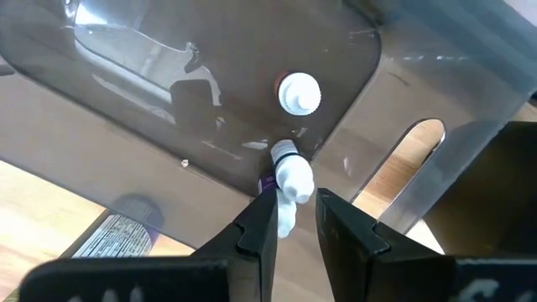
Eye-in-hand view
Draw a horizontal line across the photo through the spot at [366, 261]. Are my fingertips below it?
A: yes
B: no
B
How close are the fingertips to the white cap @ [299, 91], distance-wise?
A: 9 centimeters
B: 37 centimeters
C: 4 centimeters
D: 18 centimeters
C
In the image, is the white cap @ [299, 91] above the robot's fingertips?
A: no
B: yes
B
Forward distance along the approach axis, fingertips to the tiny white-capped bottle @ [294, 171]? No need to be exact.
1 centimeter
